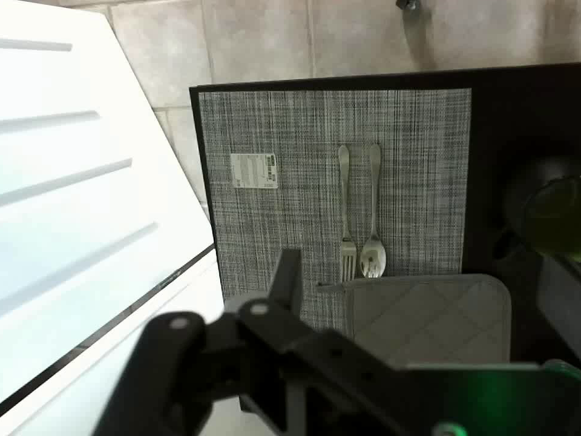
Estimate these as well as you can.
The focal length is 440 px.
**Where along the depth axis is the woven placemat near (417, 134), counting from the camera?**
Approximately 51.1 cm

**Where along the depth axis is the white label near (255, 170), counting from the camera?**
Approximately 57.2 cm

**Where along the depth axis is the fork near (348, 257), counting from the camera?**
Approximately 57.7 cm

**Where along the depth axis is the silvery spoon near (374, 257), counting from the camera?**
Approximately 56.3 cm

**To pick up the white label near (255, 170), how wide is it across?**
Approximately 6.3 cm

